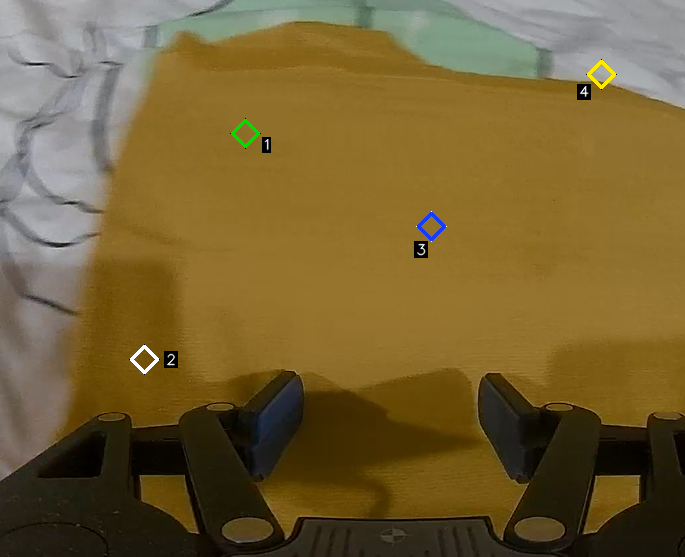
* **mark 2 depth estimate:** 0.159 m.
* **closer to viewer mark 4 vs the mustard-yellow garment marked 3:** The mustard-yellow garment marked 3.
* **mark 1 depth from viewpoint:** 0.214 m.
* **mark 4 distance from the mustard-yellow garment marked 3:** 0.175 m.
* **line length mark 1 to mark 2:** 0.111 m.
